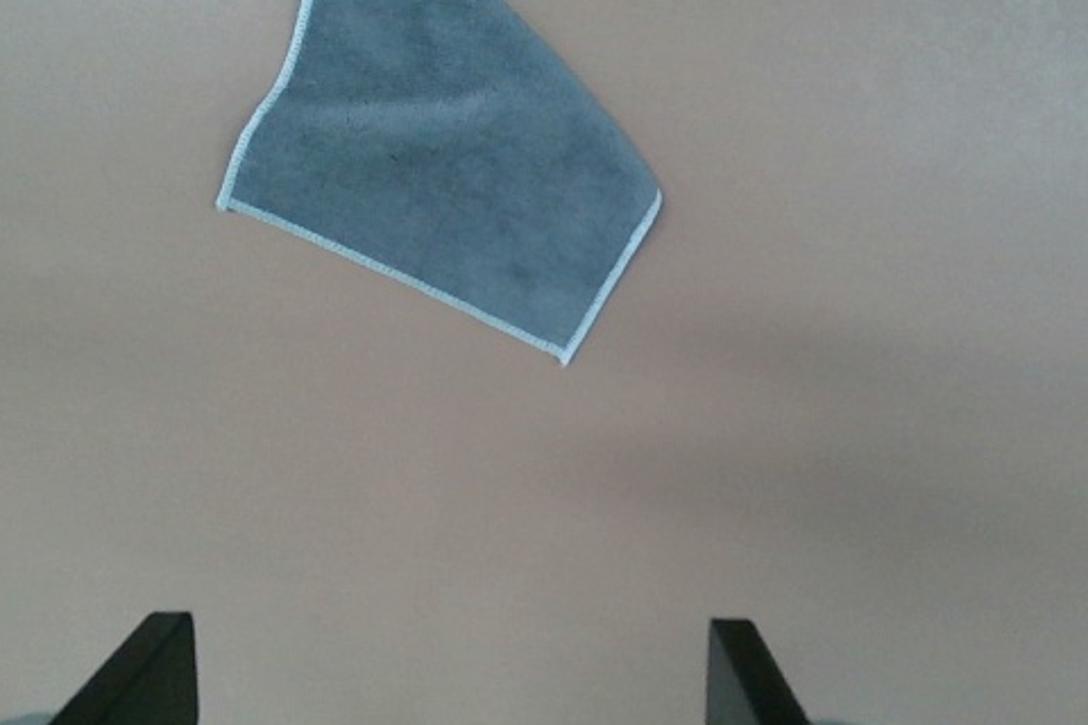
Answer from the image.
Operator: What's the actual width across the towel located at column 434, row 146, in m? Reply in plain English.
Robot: The breadth of the towel located at column 434, row 146 is about 0.241 meters.
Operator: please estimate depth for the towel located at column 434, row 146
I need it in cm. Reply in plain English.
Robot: The depth of the towel located at column 434, row 146 is 53.0 centimeters.
